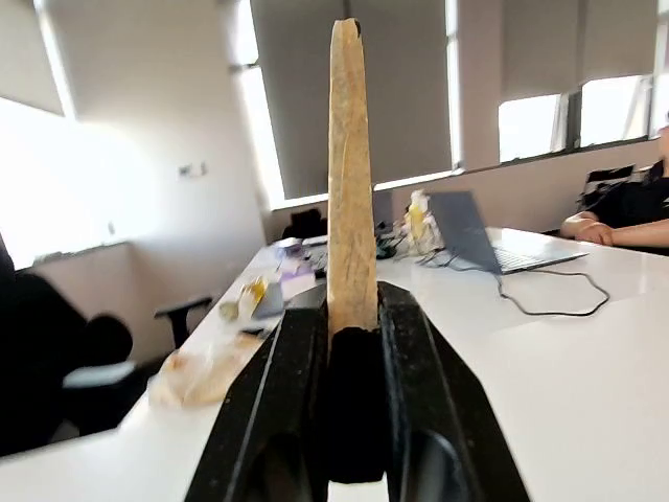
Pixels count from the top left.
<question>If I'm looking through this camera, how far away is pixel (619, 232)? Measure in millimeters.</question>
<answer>approx. 1070 mm</answer>
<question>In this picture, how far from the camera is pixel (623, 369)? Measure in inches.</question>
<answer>approx. 16.0 in</answer>
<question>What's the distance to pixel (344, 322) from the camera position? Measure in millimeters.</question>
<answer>approx. 75 mm</answer>
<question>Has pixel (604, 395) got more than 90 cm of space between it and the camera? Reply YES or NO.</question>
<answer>NO</answer>
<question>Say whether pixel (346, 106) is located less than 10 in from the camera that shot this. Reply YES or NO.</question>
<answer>YES</answer>
